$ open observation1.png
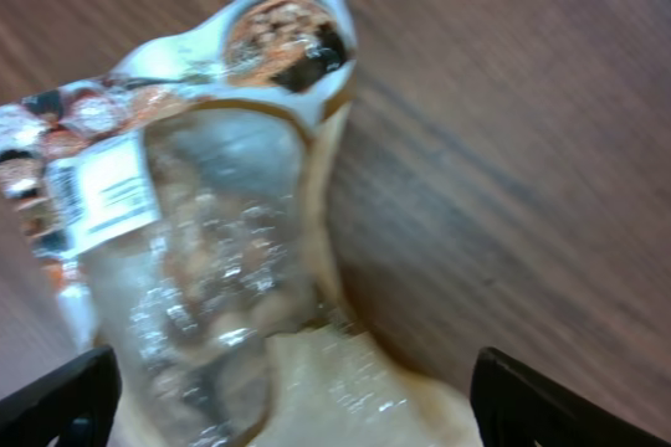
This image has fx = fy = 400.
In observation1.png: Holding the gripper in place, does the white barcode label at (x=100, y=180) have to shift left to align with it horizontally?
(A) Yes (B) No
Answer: B
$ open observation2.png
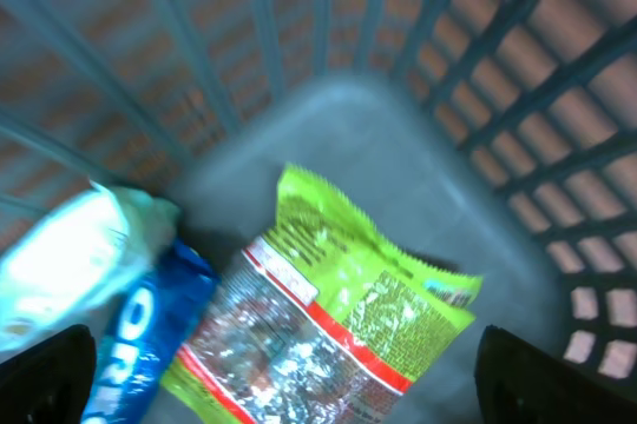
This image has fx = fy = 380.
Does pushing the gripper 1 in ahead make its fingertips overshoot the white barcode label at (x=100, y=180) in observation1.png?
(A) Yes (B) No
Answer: B
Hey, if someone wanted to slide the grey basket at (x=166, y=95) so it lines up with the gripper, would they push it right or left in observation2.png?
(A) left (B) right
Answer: B
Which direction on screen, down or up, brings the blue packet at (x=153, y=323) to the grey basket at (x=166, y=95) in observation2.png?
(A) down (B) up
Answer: B
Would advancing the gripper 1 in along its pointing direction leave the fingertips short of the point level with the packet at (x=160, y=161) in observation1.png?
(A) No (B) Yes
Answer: B
